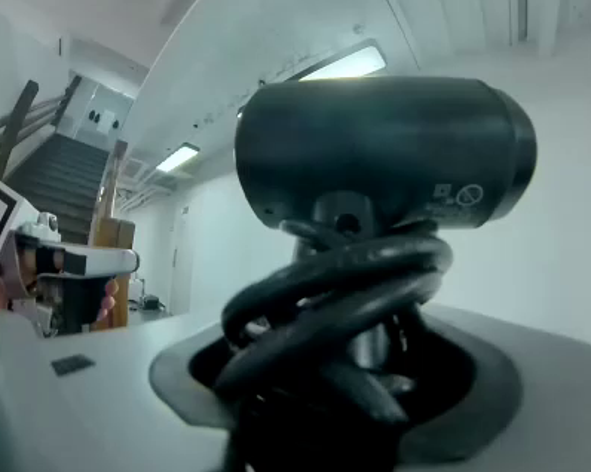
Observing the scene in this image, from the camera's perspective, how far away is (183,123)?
239.1 centimetres

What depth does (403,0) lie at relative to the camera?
2.487 feet

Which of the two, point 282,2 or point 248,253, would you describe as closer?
point 282,2

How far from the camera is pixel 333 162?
3.16 inches

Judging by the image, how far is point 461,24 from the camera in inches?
30.90

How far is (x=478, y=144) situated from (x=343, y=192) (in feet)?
0.21

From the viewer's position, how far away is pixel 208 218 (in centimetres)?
302.4

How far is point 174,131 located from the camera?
2.57 meters

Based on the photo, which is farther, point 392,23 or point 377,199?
point 392,23

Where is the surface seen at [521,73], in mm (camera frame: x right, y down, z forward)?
(1450, -976, 745)

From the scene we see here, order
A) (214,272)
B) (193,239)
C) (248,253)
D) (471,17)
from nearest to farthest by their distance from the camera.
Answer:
(471,17)
(248,253)
(214,272)
(193,239)

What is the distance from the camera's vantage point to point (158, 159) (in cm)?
336.6

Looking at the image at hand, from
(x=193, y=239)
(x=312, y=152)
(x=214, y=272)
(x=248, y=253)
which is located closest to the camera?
(x=312, y=152)

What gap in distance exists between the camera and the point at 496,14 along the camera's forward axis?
0.61m

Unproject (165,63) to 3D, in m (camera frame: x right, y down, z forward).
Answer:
(-1.114, -1.317, 1.366)

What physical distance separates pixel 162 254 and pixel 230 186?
240.8 cm

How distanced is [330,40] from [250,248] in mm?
1990

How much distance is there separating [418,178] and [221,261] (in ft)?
8.99

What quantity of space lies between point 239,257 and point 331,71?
1959 mm

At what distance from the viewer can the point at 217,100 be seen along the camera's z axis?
1937 millimetres

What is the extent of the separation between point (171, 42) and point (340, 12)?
1.26m

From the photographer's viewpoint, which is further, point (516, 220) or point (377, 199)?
point (516, 220)

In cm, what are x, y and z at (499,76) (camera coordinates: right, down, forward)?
(133.7, -99.3, 85.5)
